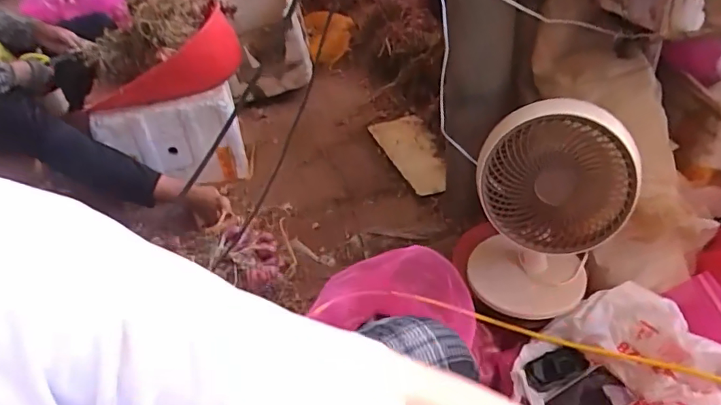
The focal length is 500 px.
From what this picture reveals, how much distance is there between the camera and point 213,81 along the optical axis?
1402mm

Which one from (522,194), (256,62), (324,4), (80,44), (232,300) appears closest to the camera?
(232,300)

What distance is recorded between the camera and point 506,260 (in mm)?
974

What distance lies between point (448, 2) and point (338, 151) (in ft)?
2.91

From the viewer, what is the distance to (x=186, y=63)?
1.36 meters

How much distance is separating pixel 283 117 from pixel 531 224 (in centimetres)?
129.0

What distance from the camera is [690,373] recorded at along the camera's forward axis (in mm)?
806

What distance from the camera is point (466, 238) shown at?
107.4 centimetres

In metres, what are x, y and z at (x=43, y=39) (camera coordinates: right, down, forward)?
(-0.978, -0.502, 1.548)

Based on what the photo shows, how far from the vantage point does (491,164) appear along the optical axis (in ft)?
2.64

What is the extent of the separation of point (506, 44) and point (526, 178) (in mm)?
347

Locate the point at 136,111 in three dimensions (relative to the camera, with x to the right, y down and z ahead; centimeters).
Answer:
(-61.3, -25.0, 137.3)

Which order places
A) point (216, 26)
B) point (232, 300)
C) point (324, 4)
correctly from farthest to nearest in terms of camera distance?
1. point (324, 4)
2. point (216, 26)
3. point (232, 300)

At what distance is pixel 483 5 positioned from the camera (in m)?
0.95

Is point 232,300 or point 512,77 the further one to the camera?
point 512,77

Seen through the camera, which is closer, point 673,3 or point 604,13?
point 673,3

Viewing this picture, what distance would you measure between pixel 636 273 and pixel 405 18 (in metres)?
1.45

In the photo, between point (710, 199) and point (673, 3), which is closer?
point (673, 3)

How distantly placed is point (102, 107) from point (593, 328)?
1370mm

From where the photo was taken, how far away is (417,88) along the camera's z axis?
6.237 ft

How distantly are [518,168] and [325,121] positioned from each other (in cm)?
118.5

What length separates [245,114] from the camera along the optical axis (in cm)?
195.3

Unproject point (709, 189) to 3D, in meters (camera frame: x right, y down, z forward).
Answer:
(0.771, -0.029, 1.110)
